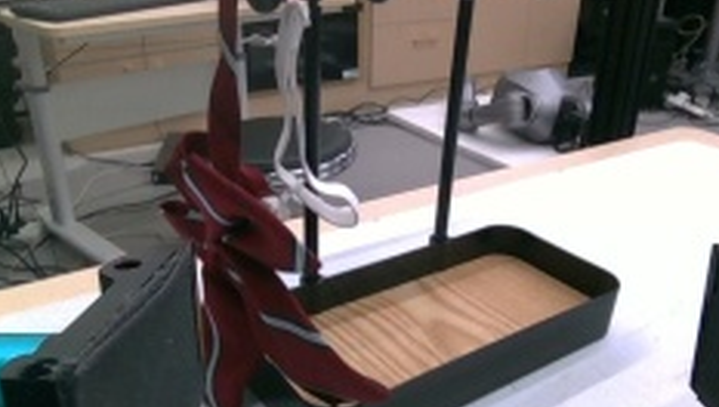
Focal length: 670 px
> Does the camera see pixel [291, 251] at a greater distance than pixel [646, 368]? Write 1 for yes and 0 for no.
0
> So how far is pixel [646, 368] from pixel [634, 164] (inches)? A rough figure will do. Write numbers in words.
thirteen inches
> Which has more distance from the camera: pixel [384, 171] or the white strap located at [291, 72]?
pixel [384, 171]
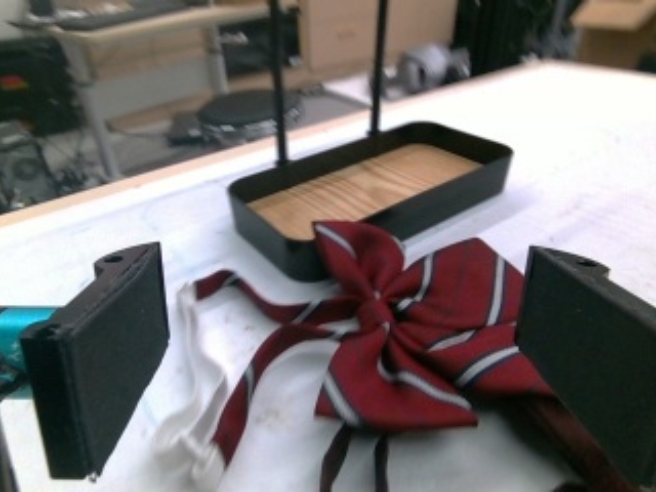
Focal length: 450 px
> Does the camera see pixel [478, 281] at a greater distance than pixel [255, 107]? Write 1 for yes and 0 for no.
0
> So how far is pixel [9, 31] from pixel [331, 37] (inches)? A rough figure will do. Write numbers in words.
seventy-four inches
> Which has more distance from the camera: pixel [331, 37] or pixel [298, 357]?
pixel [331, 37]
